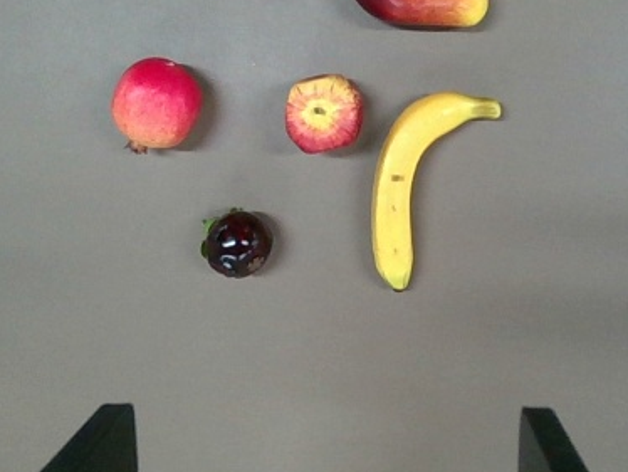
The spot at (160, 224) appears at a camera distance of sixty-four centimetres.
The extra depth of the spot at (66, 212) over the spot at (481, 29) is nine centimetres.
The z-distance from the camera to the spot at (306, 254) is sixty-three centimetres.
